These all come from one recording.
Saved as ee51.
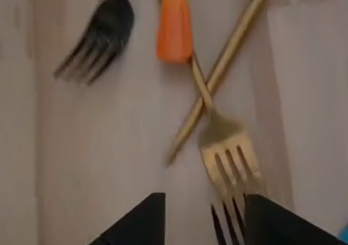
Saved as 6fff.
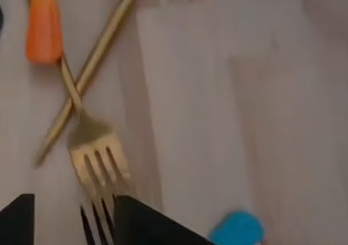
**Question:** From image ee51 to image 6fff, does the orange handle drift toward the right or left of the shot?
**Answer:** left

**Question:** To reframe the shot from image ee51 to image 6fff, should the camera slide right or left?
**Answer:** right

